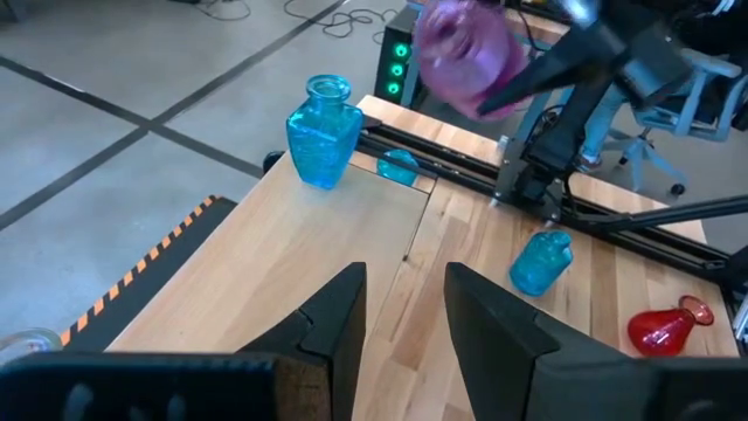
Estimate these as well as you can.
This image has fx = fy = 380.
how wide the blue vase located at <323, 124> is? Use a full sentence.
Answer: The span of the blue vase located at <323, 124> from edge to edge is 7.7 cm.
Along its longest axis, how long is the blue vase located at <323, 124>? Use a full sentence.
Answer: Judging from the image, the blue vase located at <323, 124> is about 12.8 cm long.
Which object lies further away from the lens, the pink vase located at <471, 56> or the blue vase located at <323, 124>? Use a full sentence.
Answer: Of the pink vase located at <471, 56> and the blue vase located at <323, 124>, the more remote from the camera is the blue vase.
